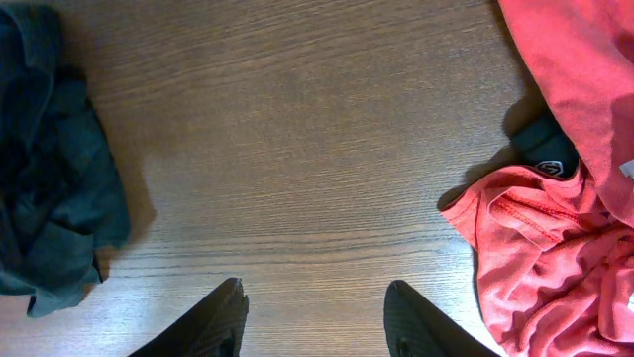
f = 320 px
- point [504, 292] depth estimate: 10.0in
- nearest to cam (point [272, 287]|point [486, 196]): point [486, 196]
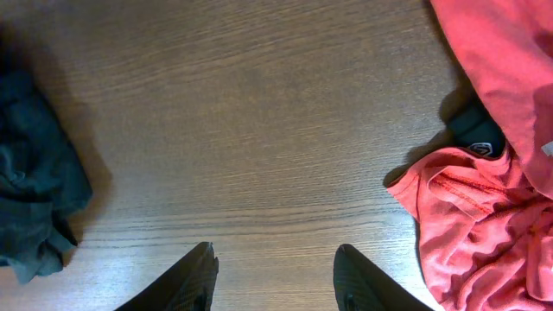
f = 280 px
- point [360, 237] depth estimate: 10.9in
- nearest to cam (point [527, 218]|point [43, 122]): point [527, 218]
